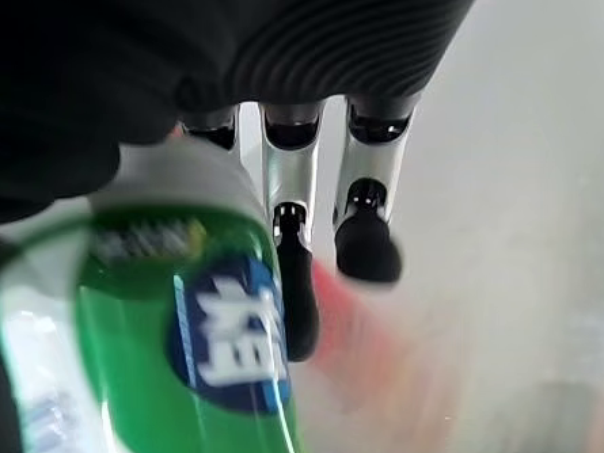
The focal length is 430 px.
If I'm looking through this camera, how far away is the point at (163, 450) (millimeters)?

The camera is 73 mm from the point at (163, 450).

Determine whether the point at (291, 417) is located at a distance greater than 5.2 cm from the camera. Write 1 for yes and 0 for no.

1

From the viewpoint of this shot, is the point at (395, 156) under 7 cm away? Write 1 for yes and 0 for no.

0

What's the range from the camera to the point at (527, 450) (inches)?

Around 6.7 in.

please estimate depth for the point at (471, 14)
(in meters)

Looks like 0.551 m.

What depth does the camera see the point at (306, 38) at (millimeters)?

Roughly 71 mm from the viewpoint.

